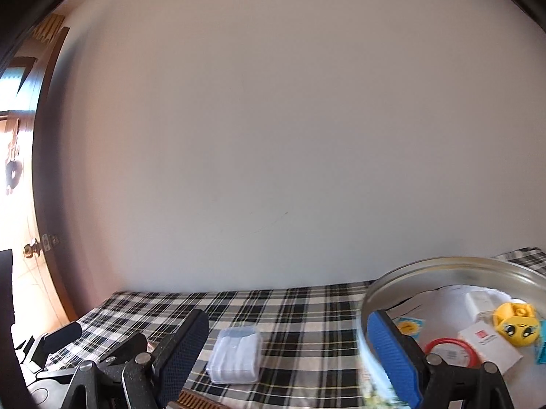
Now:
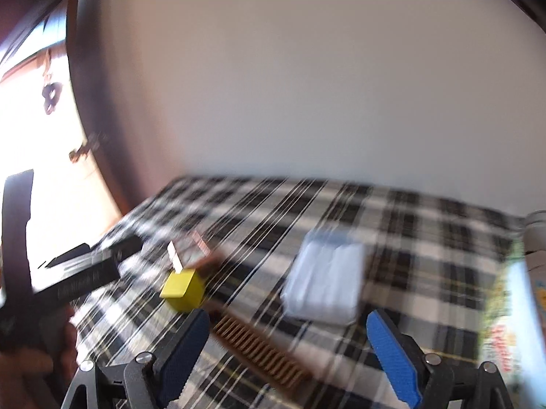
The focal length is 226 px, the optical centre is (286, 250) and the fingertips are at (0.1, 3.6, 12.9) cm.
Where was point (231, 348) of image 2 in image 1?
[179, 405]
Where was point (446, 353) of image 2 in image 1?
[331, 387]
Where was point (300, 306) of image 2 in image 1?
[219, 375]
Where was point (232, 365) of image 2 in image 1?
out of view
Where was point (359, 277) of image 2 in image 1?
[257, 353]
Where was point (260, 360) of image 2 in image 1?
out of view
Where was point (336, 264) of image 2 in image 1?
[241, 346]
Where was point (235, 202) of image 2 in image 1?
[170, 313]
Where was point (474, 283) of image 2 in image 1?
[353, 338]
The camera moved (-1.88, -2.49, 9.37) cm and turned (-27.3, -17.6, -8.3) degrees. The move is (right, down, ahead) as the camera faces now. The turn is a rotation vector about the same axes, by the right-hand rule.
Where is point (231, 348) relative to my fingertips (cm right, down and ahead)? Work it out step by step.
In image 1: (179, 405)
Lens distortion: too large to triangulate
Estimated depth ≈ 13.6 cm
Right of the camera ≈ -3.7 cm
Down from the camera ≈ 6.5 cm
Offset = (right, down, depth) − fingertips = (-3.7, 6.5, 13.6) − (0.1, 3.6, 12.9) = (-3.8, 2.9, 0.7) cm
Would the fingertips close on that exact spot? no
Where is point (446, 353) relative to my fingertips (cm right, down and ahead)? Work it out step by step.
In image 1: (331, 387)
Lens distortion: significant, but it mostly cancels in the depth
With the camera's turn undone = (331, 387) rotated by (27.3, 17.6, 8.3) degrees = (385, 281)
Shift in y = 281 − 353 = -72 px
Pixels from centre = 281 − 250 = 31 px
Depth = (focal length × move down − pixels from centre × move ahead) ÷ shift = (226 × (-2.49) − 31 × 9.37) ÷ (-72) = (-562.74 − 290.47) ÷ (-72) = -853.21 ÷ (-72) = 11.9 cm
Right of the camera ≈ 11.5 cm
Down from the camera ≈ 7.5 cm
Offset = (right, down, depth) − fingertips = (11.5, 7.5, 11.9) − (0.1, 3.6, 12.9) = (11.4, 3.9, -1.0) cm
Would the fingertips close on that exact spot? no
